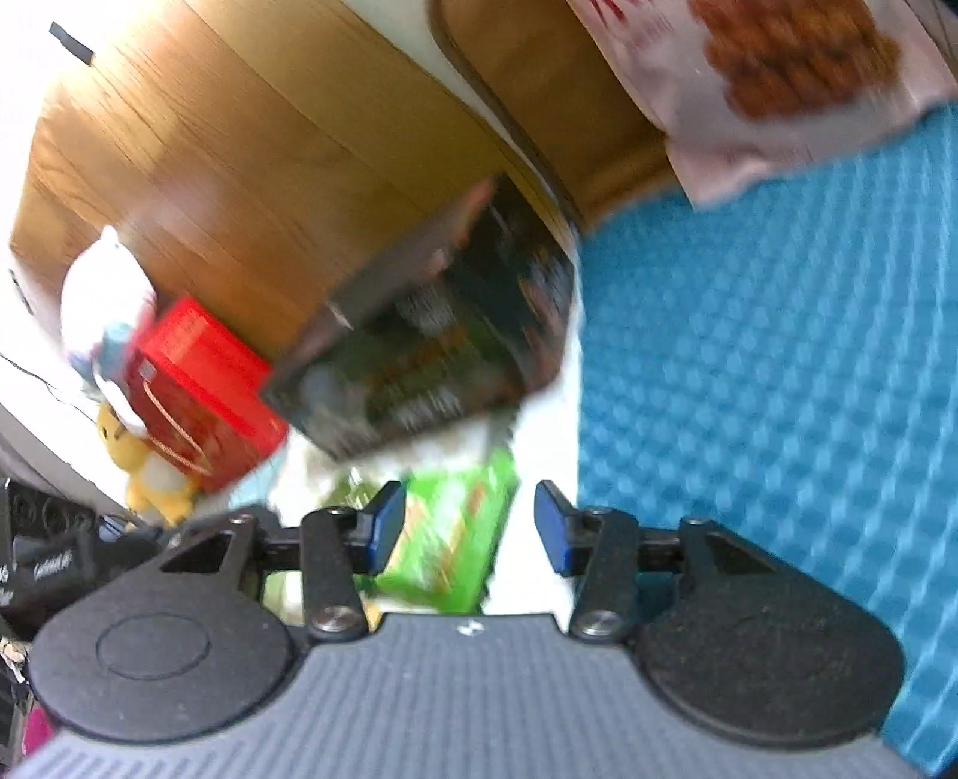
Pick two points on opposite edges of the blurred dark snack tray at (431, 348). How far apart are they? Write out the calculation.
Actual size ≈ 22.0 cm
Edges: (301, 434), (563, 248)
Size in the image = sqrt((563 - 301)^2 + (434 - 248)^2) = 321 px
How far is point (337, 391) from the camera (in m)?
0.26
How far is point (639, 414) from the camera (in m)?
0.17
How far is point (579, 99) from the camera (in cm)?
24.0
